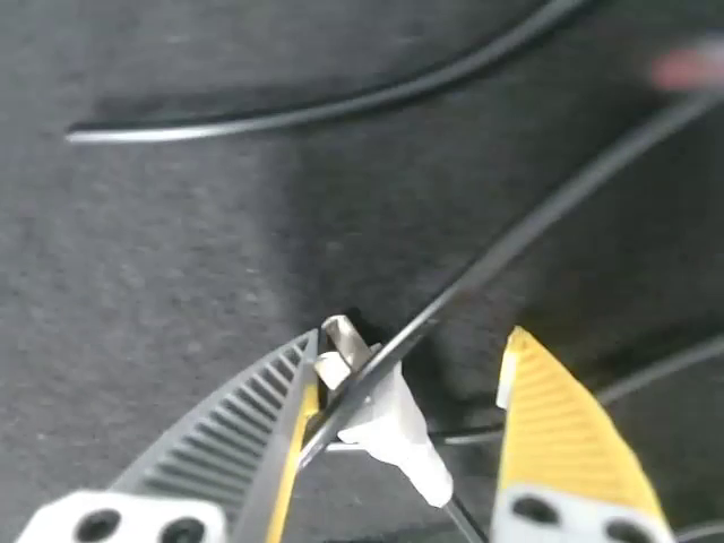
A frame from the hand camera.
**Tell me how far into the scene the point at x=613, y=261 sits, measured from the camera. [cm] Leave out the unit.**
10.7

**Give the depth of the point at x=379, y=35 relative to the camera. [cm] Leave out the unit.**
8.2

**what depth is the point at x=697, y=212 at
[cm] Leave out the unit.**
9.9

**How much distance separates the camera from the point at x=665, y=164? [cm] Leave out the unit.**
9.6

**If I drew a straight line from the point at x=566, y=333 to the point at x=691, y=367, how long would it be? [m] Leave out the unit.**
0.032

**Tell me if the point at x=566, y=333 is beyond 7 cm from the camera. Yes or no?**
Yes.

